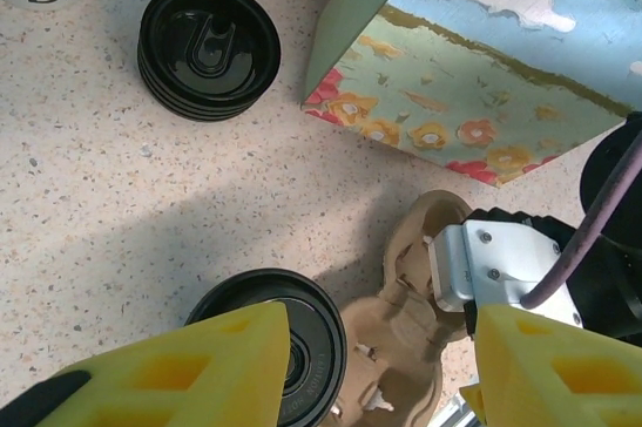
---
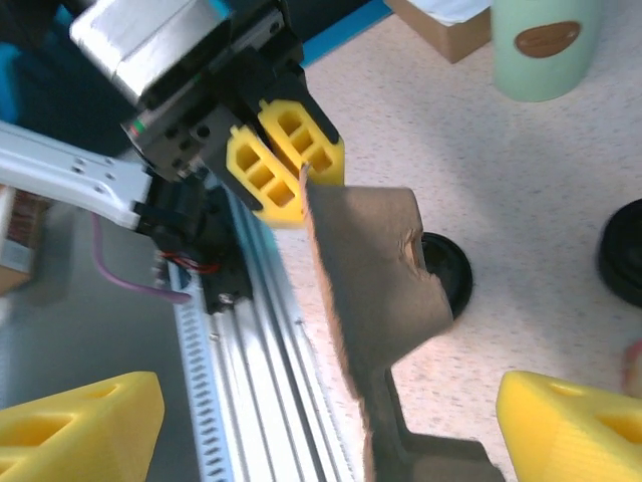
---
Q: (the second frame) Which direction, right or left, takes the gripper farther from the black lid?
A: Left.
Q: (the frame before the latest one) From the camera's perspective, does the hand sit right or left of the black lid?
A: Right.
